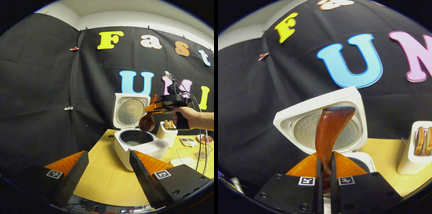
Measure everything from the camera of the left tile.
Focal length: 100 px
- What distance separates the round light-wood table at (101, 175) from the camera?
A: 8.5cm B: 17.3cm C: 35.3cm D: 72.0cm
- C
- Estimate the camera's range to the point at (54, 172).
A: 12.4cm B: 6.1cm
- B
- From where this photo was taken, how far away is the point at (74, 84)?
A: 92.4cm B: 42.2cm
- A
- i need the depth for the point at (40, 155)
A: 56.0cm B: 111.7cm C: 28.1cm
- A
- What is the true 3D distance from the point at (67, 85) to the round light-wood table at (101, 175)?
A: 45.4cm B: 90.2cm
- B
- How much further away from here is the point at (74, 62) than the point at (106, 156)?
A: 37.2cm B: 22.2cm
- A
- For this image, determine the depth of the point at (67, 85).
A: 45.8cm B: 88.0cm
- B
